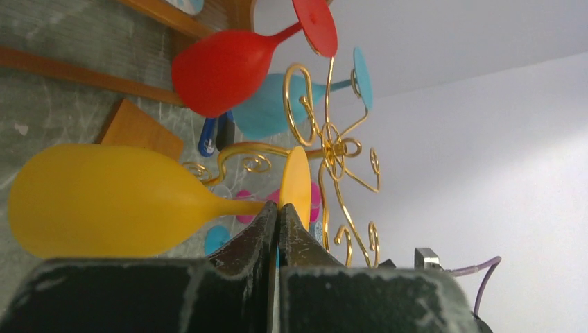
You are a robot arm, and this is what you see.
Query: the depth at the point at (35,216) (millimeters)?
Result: 165 mm
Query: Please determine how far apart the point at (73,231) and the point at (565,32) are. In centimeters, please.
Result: 97.0 cm
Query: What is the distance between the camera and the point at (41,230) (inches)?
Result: 6.5 in
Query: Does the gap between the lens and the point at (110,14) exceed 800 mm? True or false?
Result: false
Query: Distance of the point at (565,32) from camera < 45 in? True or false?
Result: true
